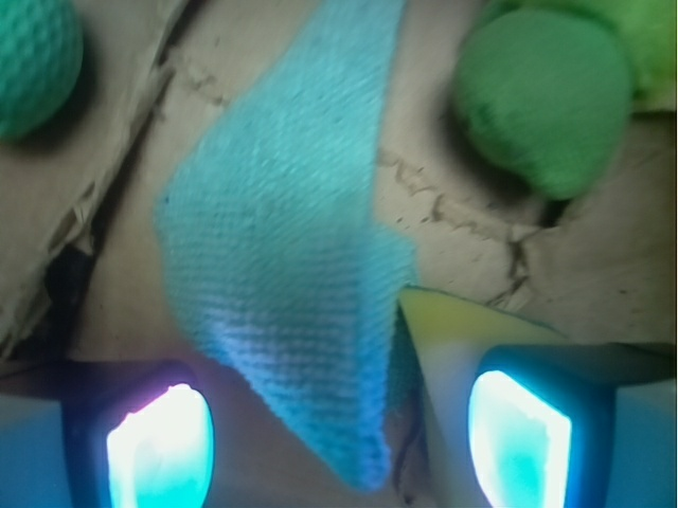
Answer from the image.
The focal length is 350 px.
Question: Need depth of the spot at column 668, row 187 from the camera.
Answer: about 7.9 centimetres

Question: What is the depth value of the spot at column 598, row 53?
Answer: about 5.7 centimetres

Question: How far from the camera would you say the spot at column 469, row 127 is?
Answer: about 7.2 centimetres

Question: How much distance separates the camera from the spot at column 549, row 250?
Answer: about 8.8 centimetres

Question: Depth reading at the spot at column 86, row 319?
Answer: about 9.4 centimetres

